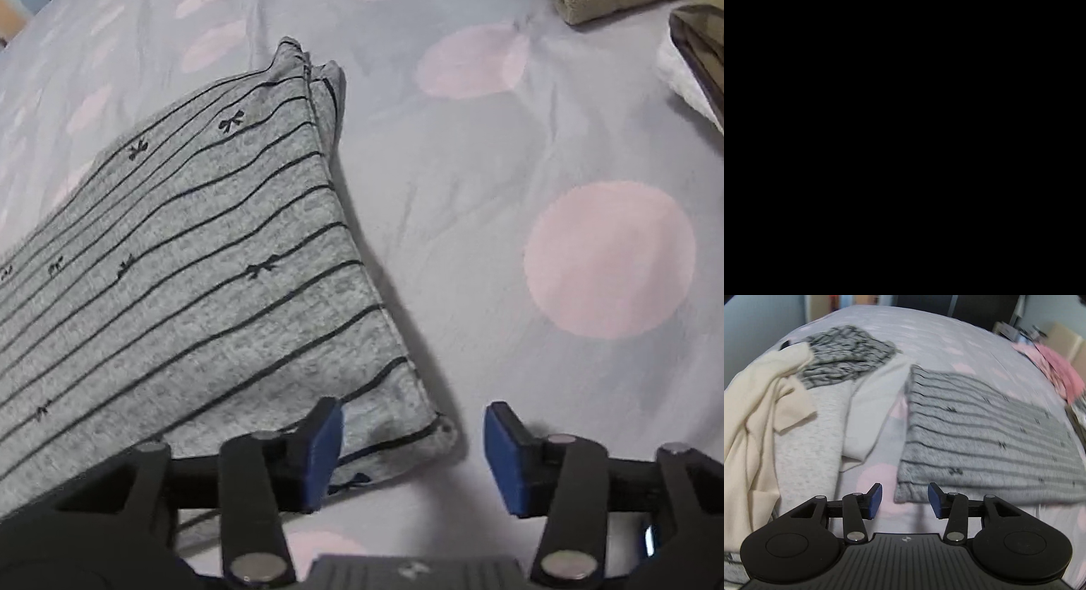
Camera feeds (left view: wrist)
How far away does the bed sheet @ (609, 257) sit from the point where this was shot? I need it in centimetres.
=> I'd say 19.0 cm.
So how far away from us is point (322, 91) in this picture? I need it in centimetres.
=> Around 29.6 cm.
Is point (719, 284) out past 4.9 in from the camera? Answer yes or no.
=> yes
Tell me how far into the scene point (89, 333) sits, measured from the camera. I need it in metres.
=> It's about 0.271 m away.
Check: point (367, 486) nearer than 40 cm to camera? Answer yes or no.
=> yes
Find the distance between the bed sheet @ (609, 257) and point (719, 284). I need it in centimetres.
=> It's about 4.6 cm.
